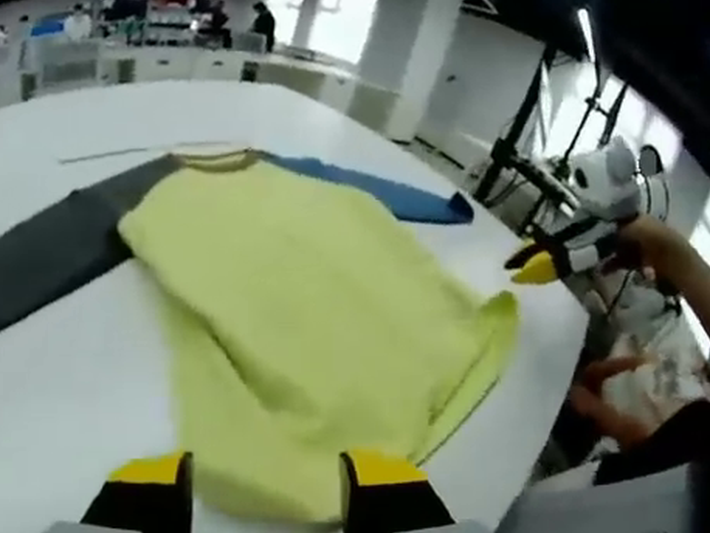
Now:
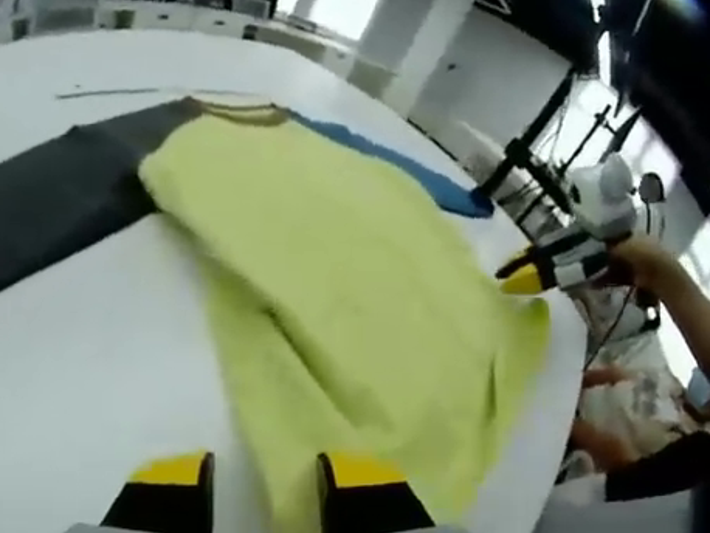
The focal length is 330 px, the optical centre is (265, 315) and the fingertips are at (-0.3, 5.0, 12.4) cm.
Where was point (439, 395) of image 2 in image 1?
[369, 387]
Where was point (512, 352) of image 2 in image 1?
[474, 349]
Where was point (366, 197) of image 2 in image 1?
[324, 223]
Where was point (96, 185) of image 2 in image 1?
[87, 238]
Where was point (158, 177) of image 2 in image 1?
[134, 231]
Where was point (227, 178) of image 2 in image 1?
[192, 224]
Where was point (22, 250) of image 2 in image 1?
[29, 293]
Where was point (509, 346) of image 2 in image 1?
[471, 344]
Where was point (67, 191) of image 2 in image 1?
[64, 245]
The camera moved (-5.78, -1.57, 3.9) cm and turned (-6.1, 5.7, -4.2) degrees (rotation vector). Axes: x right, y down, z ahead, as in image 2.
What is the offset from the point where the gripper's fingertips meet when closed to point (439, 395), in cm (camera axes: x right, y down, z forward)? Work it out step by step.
Same point in image 1: (369, 387)
Lens distortion: too large to triangulate
Depth ≈ 17.6 cm
Right of the camera ≈ 10.6 cm
Down from the camera ≈ 4.9 cm
From the fingertips = (right, down, depth) − fingertips = (10.6, 4.9, 17.6) − (-0.3, 5.0, 12.4) = (10.9, -0.1, 5.2) cm
Would the fingertips close on that exact spot? no
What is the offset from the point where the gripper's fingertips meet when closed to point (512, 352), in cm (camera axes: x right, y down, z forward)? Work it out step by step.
Same point in image 1: (474, 349)
Lens distortion: too large to triangulate
Depth ≈ 23.8 cm
Right of the camera ≈ 22.6 cm
Down from the camera ≈ 3.4 cm
From the fingertips = (right, down, depth) − fingertips = (22.6, 3.4, 23.8) − (-0.3, 5.0, 12.4) = (22.9, -1.6, 11.4) cm
Would the fingertips close on that exact spot? no
